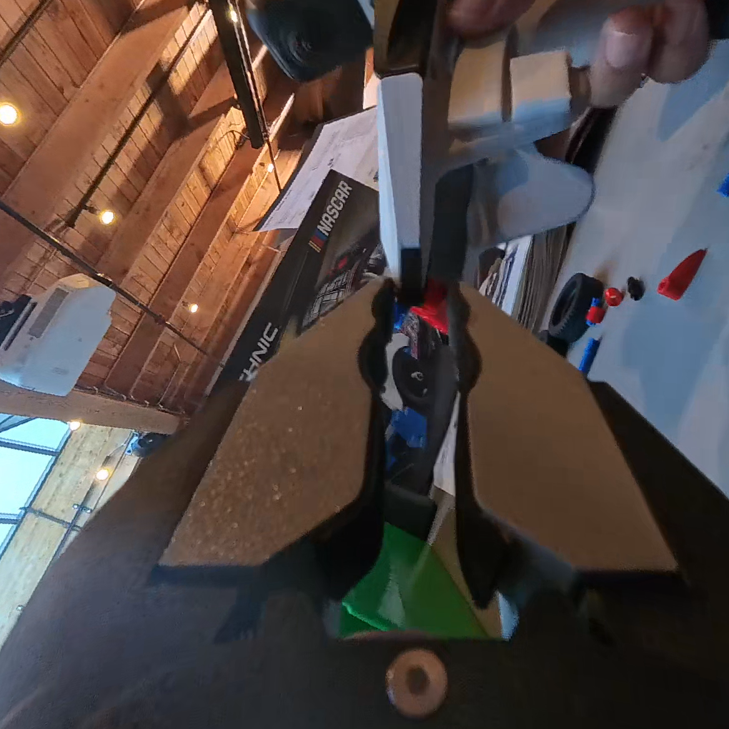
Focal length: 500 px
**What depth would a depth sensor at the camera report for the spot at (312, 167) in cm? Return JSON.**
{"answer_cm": 95.9}

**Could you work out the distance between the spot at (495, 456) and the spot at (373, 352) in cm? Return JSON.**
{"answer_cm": 3.7}

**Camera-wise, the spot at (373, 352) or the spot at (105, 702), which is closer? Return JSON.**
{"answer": "spot at (105, 702)"}

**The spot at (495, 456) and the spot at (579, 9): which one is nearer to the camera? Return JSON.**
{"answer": "spot at (495, 456)"}

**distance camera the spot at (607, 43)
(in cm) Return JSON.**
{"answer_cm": 14.4}

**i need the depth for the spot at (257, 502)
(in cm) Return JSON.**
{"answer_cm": 7.6}

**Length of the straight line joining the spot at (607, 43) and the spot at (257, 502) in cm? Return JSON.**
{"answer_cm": 16.8}

